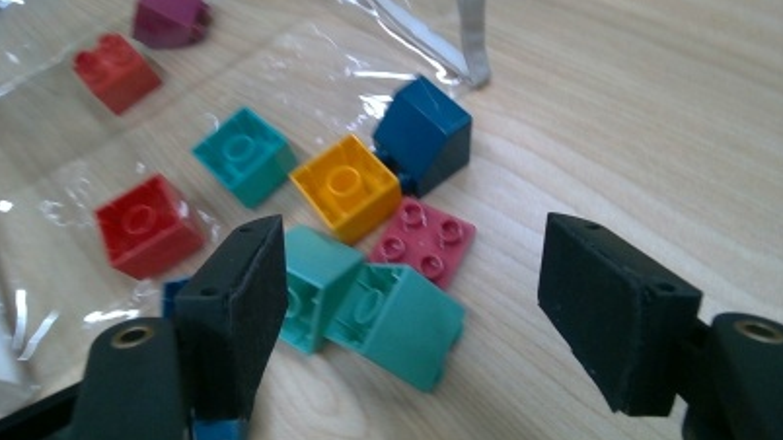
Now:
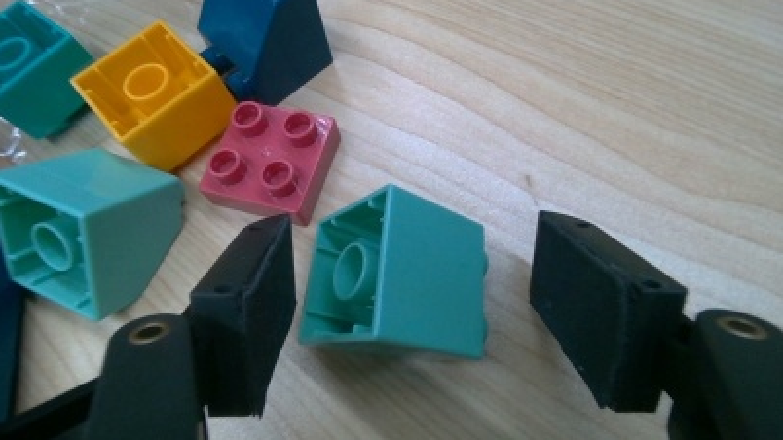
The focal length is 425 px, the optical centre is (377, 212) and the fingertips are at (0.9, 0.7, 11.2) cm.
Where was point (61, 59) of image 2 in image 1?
[278, 156]
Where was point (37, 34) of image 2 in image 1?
[257, 133]
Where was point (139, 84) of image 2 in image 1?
[338, 182]
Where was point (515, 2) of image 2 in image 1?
[616, 125]
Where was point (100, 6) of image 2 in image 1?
[283, 101]
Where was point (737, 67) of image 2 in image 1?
out of view
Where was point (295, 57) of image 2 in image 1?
[446, 165]
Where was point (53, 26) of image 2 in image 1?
[270, 128]
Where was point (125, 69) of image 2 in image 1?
[328, 169]
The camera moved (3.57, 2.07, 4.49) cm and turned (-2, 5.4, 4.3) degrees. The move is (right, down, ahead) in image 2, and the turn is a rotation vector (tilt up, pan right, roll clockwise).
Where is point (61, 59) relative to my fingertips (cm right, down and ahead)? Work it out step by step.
Same point in image 1: (278, 156)
Lens distortion: small
Corrected for the turn = (278, 156) rotated by (2, -5.4, -4.3) degrees = (229, 148)
Parallax in x = 229 - 61 = 168 px
Pixels from centre = 229 - 377 = -148 px
Depth = (focal length * move right - pixels from centre * move ahead) / parallax = (425 * 3.57 - (-148) * 4.49) / 168 = (1517.25 - (-664.52)) / 168 = 2181.77 / 168 = 13.0 cm
Right of the camera = (x - centre x) * depth / focal length = (61 - 377) * 13.0 / 425 = -9.7 cm
Down from the camera = (y - centre y) * depth / focal length = (59 - 212) * 13.0 / 425 = -4.7 cm
From the fingertips = (right, down, depth) - fingertips = (-9.7, -4.7, 13.0) - (0.9, 0.7, 11.2) = (-10.6, -5.4, 1.8) cm
Between the fingers? no
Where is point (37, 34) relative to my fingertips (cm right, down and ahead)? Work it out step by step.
Same point in image 1: (257, 133)
Lens distortion: small
Corrected for the turn = (257, 133) rotated by (2, -5.4, -4.3) degrees = (205, 126)
Parallax in x = 205 - 37 = 168 px
Pixels from centre = 205 - 377 = -172 px
Depth = (focal length * move right - pixels from centre * move ahead) / parallax = (425 * 3.57 - (-172) * 4.49) / 168 = (1517.25 - (-772.28)) / 168 = 2289.53 / 168 = 13.6 cm
Right of the camera ≈ -11.0 cm
Down from the camera ≈ -5.8 cm
From the fingertips = (right, down, depth) - fingertips = (-11.0, -5.8, 13.6) - (0.9, 0.7, 11.2) = (-11.9, -6.5, 2.4) cm
Between the fingers? no
